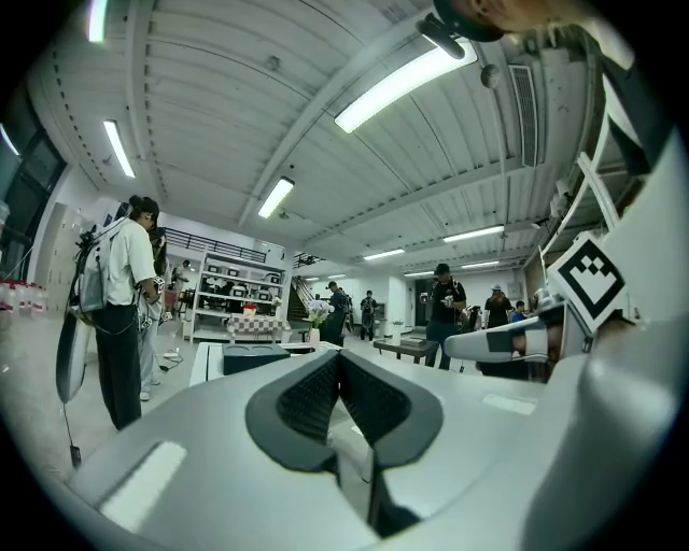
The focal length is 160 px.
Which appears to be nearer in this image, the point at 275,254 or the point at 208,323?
the point at 208,323

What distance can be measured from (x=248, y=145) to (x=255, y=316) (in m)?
2.451

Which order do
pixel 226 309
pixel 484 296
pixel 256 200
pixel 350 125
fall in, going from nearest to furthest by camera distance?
pixel 350 125
pixel 256 200
pixel 226 309
pixel 484 296

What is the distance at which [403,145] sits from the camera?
1.624m

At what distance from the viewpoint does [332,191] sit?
8.499 feet

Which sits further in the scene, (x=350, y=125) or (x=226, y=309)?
(x=226, y=309)

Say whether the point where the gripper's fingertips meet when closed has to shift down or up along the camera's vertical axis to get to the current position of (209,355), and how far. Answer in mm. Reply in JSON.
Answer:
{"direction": "down", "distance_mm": 294}

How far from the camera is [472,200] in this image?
2319mm

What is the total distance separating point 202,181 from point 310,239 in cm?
302.2

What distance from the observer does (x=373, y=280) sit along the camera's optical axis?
5.537 m

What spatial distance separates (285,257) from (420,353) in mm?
4088

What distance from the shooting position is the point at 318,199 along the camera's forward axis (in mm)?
2855

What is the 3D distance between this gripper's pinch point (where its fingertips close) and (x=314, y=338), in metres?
0.861

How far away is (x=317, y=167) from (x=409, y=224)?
7.735 ft

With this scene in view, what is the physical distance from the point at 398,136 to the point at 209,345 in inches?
99.12

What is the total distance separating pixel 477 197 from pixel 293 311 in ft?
18.702

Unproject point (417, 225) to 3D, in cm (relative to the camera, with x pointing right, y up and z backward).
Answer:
(172.4, 108.9, -343.4)

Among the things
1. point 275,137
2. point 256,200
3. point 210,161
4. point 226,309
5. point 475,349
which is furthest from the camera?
point 226,309

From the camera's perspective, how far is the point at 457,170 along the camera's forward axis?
180.4 cm

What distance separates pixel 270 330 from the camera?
2.223 meters

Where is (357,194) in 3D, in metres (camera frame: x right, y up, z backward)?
(0.281, 1.368, -2.641)

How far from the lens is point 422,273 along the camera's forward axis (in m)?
5.492

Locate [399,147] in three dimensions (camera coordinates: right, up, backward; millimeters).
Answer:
(724, 1560, -1661)

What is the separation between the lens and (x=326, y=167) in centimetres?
208.2

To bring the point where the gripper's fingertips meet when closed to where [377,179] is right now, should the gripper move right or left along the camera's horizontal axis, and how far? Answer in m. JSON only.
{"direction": "right", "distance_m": 0.535}

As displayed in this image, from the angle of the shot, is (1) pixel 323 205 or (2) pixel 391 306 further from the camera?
(2) pixel 391 306

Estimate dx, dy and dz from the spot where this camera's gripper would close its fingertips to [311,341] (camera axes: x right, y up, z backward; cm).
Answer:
(-18.1, -34.2, -77.1)
